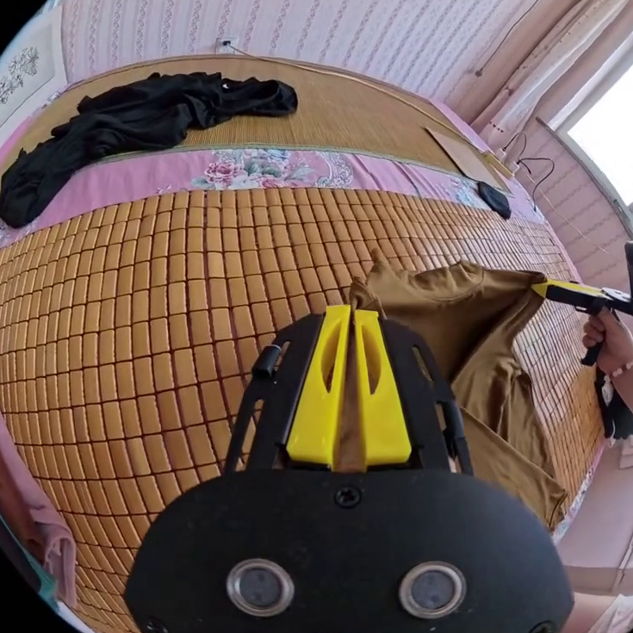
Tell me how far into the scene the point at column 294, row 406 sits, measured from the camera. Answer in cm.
7.5 cm
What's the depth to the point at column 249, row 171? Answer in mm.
327 mm
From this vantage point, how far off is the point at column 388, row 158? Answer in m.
0.444 m
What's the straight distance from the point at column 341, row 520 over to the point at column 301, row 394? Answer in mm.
42 mm
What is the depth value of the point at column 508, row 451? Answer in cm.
24.9 cm
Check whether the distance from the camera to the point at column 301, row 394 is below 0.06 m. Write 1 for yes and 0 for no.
0
